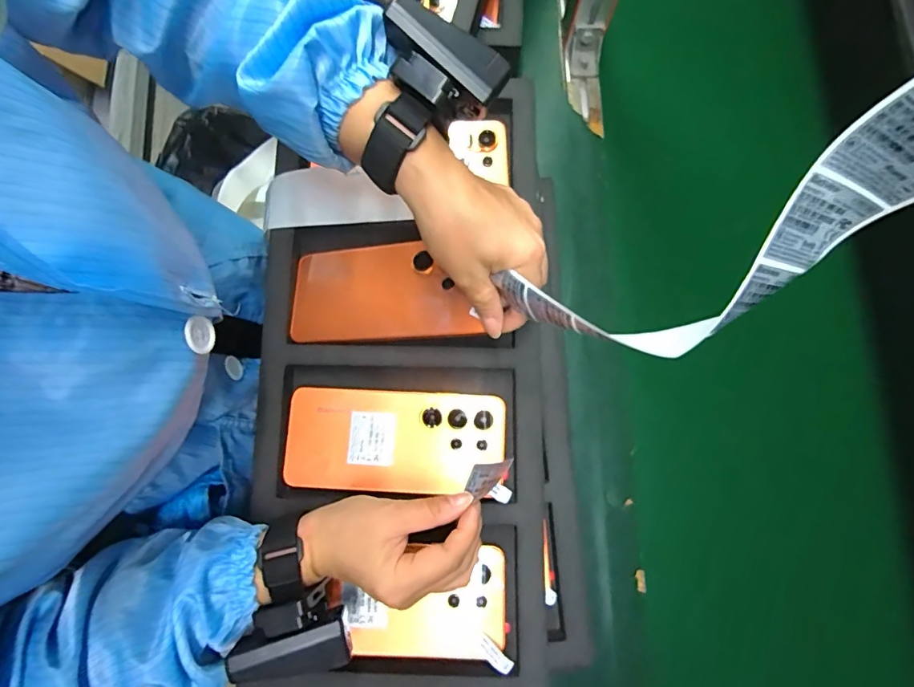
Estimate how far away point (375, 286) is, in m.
0.365
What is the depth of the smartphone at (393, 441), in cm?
37.1
